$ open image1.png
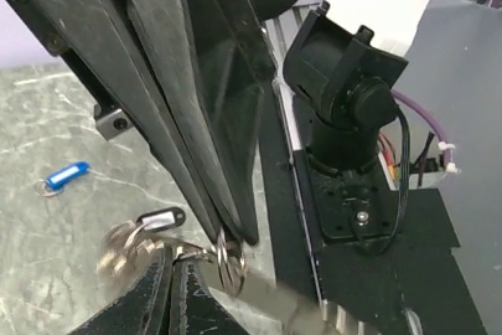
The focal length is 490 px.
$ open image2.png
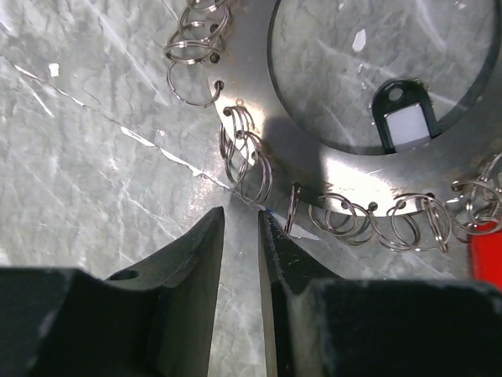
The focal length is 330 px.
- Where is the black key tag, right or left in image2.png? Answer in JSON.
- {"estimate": "right"}
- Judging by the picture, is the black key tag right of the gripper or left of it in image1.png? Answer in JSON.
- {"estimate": "left"}
